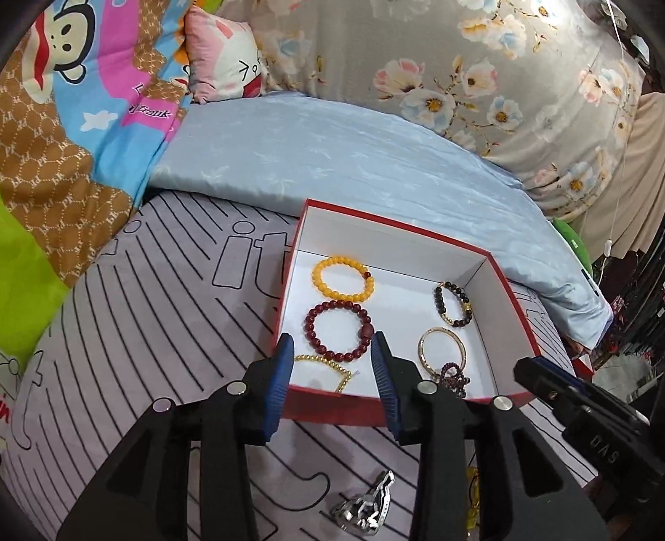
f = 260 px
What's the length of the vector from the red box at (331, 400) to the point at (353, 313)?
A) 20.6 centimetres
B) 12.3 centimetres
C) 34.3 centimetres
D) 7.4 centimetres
B
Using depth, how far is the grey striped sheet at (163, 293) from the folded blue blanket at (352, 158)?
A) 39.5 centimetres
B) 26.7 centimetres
A
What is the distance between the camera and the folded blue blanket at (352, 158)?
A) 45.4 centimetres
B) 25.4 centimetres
A
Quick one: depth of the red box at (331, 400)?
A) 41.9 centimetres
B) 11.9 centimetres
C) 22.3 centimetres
B
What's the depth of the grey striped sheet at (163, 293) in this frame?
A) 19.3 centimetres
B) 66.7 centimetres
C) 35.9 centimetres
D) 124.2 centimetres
A
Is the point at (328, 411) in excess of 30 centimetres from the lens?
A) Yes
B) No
B
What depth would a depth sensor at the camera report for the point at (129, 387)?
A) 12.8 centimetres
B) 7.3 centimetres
A
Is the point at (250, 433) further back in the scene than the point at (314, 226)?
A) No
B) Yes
A
